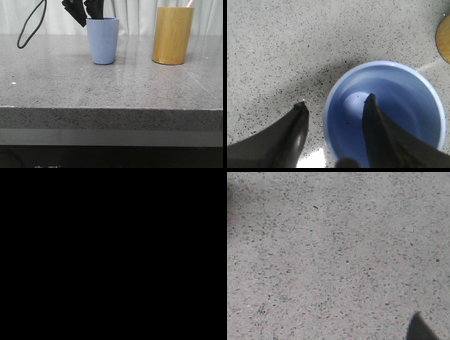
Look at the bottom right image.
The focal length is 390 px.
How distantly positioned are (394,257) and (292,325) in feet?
0.40

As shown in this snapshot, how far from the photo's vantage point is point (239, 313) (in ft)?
1.01

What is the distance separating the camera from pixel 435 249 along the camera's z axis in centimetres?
38.8

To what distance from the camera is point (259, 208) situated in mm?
389

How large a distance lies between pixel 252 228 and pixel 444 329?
0.19m

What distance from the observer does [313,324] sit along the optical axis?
313mm

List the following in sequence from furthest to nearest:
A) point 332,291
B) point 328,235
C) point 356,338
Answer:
point 328,235 → point 332,291 → point 356,338

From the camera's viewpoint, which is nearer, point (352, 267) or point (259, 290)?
point (259, 290)

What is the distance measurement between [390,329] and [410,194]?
0.17 meters

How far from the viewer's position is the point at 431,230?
0.40 metres

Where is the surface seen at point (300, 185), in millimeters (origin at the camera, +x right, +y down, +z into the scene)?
(-41, -77, 422)

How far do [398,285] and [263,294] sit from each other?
118 millimetres

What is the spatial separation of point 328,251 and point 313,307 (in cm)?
6.5

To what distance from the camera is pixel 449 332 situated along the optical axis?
329 millimetres

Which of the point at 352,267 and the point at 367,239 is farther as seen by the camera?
the point at 367,239

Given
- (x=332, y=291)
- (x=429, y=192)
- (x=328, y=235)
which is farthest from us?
(x=429, y=192)

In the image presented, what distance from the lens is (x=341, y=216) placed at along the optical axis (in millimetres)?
399

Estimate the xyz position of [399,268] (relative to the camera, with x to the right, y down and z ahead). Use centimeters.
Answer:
(5.4, 1.1, 36.6)

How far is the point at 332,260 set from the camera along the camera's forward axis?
35.9 cm

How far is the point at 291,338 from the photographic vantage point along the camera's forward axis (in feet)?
0.99

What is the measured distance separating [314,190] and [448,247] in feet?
0.47

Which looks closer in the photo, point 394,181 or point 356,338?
point 356,338

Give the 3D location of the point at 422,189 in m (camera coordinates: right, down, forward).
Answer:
(0.090, -0.073, 0.445)
